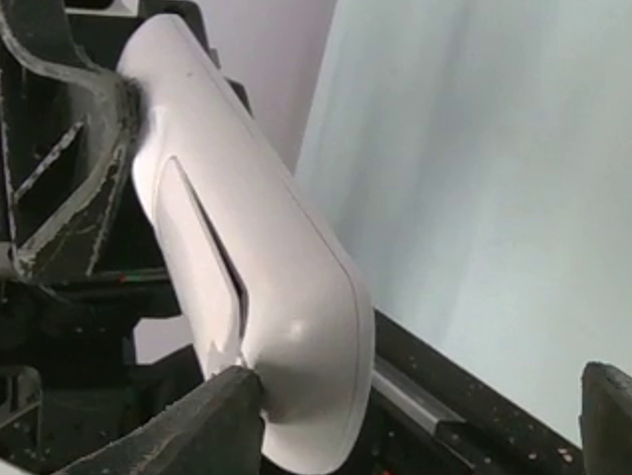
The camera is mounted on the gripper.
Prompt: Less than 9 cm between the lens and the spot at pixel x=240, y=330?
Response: nope

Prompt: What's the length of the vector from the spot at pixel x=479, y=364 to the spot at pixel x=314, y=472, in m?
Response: 0.306 m

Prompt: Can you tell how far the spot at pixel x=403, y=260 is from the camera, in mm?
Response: 546 mm

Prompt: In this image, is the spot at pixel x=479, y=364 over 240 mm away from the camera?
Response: yep

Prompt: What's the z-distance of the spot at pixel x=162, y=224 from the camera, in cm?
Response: 20.3 cm

